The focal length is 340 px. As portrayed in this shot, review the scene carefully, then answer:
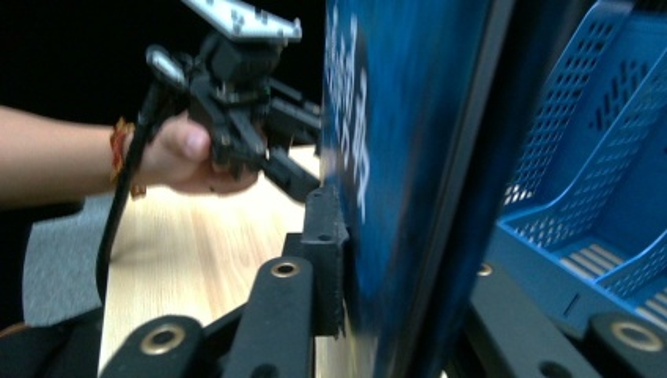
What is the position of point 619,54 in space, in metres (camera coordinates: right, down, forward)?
(0.340, -0.160, 0.404)

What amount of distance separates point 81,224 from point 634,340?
5.488ft

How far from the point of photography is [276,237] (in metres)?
0.391

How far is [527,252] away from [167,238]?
35.2 cm

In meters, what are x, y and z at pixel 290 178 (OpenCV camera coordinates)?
(-0.028, -0.006, 0.224)

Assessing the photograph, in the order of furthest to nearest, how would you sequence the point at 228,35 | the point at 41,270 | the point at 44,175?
the point at 41,270, the point at 44,175, the point at 228,35

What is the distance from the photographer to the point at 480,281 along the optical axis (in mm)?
68

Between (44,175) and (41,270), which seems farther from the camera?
(41,270)

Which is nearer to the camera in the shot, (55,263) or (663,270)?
(663,270)

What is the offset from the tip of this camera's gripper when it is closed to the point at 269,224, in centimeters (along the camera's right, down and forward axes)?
(-8.4, 3.6, 29.8)

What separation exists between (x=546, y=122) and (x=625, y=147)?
0.278ft

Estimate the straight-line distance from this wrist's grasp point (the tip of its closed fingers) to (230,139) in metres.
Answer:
0.145

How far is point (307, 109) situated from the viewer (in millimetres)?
291

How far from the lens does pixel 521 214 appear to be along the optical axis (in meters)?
0.342

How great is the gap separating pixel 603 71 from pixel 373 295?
1.673 feet

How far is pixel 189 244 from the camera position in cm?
36.4

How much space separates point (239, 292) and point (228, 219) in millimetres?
115

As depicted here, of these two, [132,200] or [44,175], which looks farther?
[132,200]

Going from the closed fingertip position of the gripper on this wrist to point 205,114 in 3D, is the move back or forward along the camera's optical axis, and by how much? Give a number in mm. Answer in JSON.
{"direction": "forward", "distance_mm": 124}

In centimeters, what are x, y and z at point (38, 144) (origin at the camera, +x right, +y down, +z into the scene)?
(-26.6, -4.0, 30.6)

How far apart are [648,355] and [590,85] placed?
0.497m

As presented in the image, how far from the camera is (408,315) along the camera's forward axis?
0.052 metres

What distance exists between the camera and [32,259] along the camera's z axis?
3.872ft

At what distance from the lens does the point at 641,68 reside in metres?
0.393

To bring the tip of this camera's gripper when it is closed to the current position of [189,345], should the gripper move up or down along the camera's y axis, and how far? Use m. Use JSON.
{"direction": "down", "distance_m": 0.019}

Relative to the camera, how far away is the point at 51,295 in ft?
3.525

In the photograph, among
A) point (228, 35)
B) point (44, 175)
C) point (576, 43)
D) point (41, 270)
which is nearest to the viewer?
point (228, 35)
